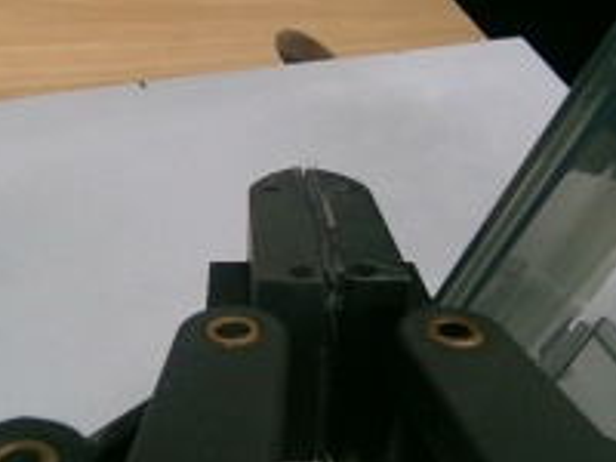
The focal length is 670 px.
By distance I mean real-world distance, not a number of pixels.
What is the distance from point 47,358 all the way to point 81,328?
0.014m

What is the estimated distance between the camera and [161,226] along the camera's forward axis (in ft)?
0.732

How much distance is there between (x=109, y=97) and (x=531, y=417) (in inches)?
8.55

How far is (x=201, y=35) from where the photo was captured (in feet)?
1.125

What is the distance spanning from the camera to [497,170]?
1.290 ft

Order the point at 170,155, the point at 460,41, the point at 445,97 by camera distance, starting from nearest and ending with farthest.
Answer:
the point at 170,155 → the point at 445,97 → the point at 460,41

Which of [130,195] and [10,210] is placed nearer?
[10,210]

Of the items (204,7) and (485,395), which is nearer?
(485,395)

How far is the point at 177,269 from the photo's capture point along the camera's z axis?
0.217 metres

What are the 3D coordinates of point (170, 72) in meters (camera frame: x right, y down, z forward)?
(-0.066, -0.076, 0.312)

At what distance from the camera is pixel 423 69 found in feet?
1.377

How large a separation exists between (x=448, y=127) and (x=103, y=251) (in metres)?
0.244

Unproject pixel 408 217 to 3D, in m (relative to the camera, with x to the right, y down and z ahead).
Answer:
(0.045, -0.007, 0.314)

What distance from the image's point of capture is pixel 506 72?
489mm

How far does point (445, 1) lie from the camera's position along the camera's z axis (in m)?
0.568

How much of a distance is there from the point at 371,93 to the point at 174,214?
0.552 ft

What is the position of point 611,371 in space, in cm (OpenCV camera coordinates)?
(11.5, 5.4, 27.1)

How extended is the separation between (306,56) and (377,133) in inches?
3.19

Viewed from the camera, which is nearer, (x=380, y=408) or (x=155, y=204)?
(x=380, y=408)

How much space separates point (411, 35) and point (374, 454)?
444 millimetres

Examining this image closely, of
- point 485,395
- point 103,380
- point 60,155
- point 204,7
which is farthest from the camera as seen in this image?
point 204,7

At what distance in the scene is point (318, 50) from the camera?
403mm

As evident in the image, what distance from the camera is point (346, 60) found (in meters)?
0.369
